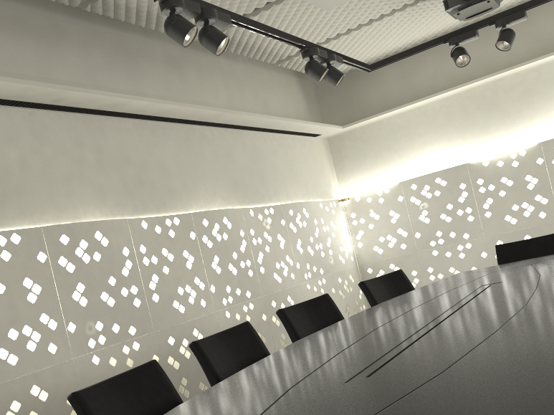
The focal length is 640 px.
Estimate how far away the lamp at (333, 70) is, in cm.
369.0
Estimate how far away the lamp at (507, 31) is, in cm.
376.7
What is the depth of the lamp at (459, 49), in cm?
391.1
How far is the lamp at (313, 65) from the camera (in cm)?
350.1
